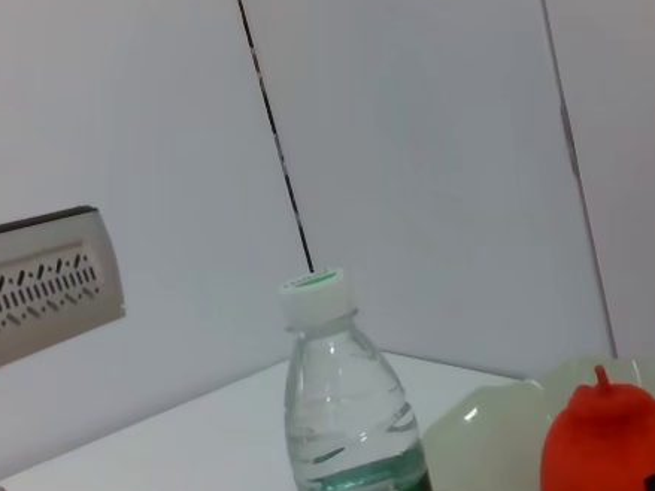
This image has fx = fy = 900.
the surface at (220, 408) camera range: 85.6 centimeters
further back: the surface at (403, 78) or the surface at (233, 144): The surface at (233, 144)
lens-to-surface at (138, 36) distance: 86.4 centimeters
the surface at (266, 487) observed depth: 64.8 centimeters
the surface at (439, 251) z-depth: 76.2 centimeters
